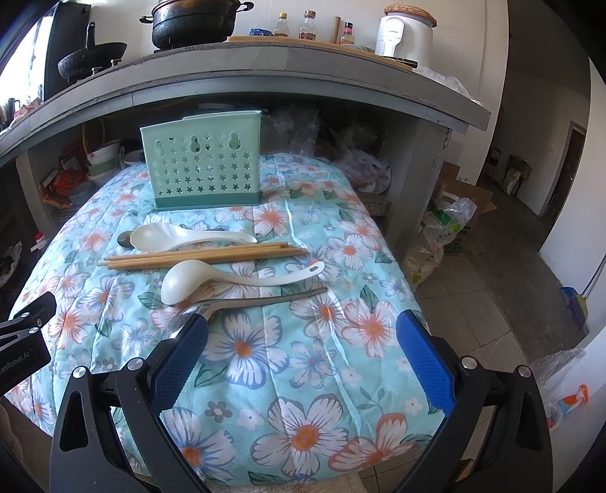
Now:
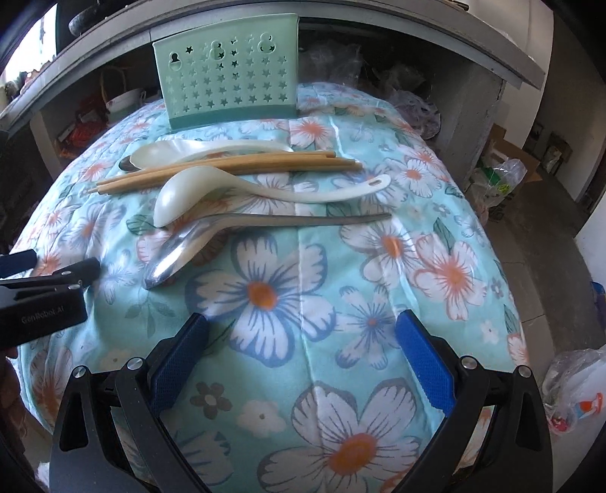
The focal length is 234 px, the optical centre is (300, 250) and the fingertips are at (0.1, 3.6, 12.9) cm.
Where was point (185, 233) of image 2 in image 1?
[190, 312]
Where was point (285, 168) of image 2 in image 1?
[251, 257]
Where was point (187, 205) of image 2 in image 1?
[188, 292]
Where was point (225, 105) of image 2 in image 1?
[202, 192]
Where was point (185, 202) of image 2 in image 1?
[187, 290]
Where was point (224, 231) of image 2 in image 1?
[216, 311]
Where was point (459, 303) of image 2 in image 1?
[377, 346]
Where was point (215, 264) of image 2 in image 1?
[211, 328]
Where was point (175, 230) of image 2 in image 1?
[180, 307]
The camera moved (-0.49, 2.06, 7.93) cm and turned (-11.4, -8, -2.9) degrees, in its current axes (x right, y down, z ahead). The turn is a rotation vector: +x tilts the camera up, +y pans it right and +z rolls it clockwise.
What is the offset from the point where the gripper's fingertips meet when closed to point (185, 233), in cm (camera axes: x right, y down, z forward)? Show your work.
Match in image 1: (190, 312)
Lens distortion: too large to triangulate
Estimated depth ≈ 11.5 cm
Right of the camera ≈ -6.2 cm
Down from the camera ≈ -0.9 cm
From the fingertips = (right, down, depth) - fingertips = (-6.2, -0.9, 11.5) - (0.1, 3.6, 12.9) = (-6.3, -4.5, -1.4) cm
Between the fingers? no
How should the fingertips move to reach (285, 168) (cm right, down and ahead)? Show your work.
Match in image 1: (251, 257)
Lens distortion: too large to triangulate
Estimated depth ≈ 17.9 cm
Right of the camera ≈ -1.2 cm
Down from the camera ≈ -6.6 cm
From the fingertips = (right, down, depth) - fingertips = (-1.2, -6.6, 17.9) - (0.1, 3.6, 12.9) = (-1.3, -10.2, 5.0) cm
Between the fingers? no
